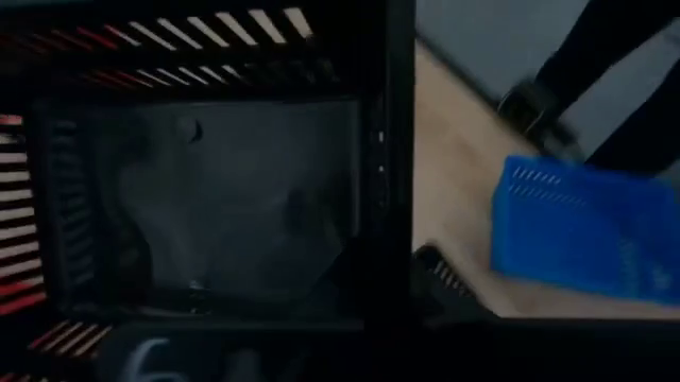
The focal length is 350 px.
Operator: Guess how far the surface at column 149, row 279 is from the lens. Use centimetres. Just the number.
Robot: 17
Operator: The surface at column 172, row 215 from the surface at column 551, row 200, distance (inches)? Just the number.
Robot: 14
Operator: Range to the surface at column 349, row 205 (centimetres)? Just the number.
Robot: 15
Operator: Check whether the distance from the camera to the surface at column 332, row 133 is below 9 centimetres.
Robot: no
